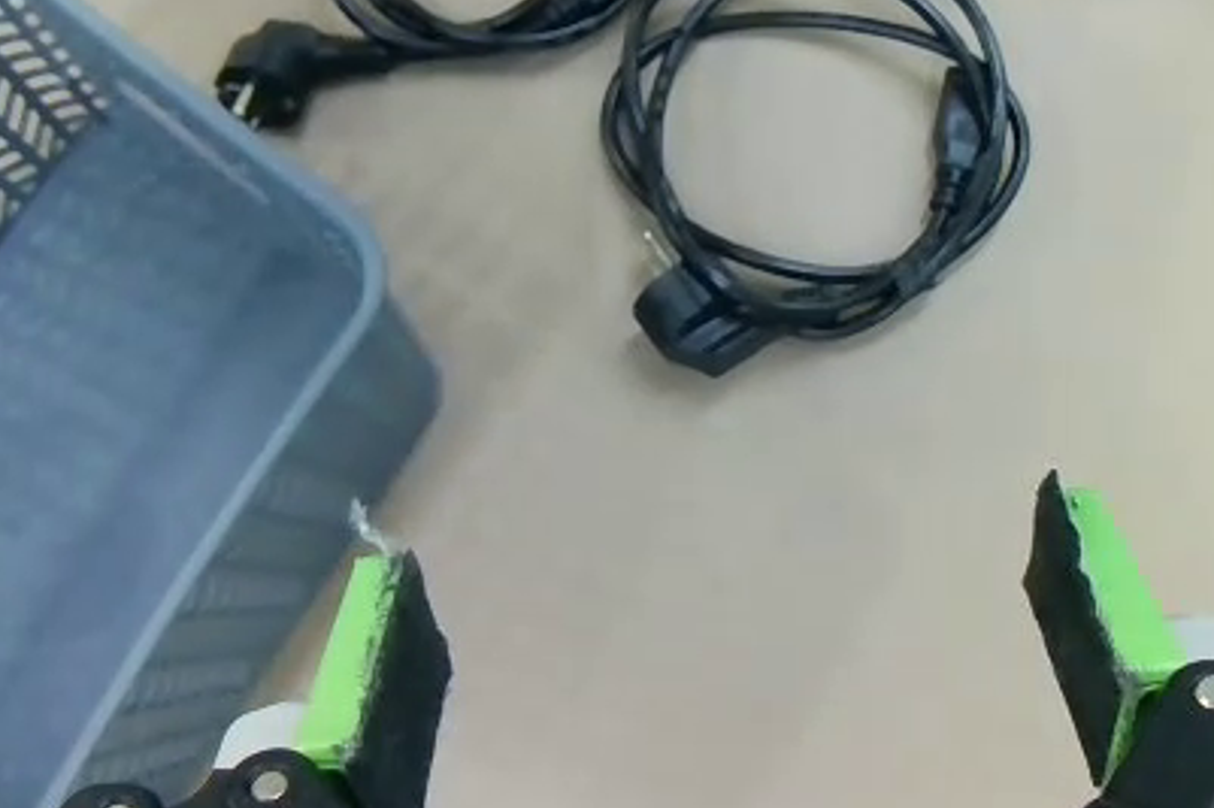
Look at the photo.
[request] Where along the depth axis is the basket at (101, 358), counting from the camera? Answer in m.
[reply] ~0.377 metres.
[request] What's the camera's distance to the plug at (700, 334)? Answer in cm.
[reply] ~37.1 centimetres.
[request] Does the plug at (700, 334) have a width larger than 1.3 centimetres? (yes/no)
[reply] Yes.
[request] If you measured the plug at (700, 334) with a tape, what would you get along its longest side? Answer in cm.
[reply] ~4.1 centimetres.
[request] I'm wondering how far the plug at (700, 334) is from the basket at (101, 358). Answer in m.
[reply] ~0.237 metres.
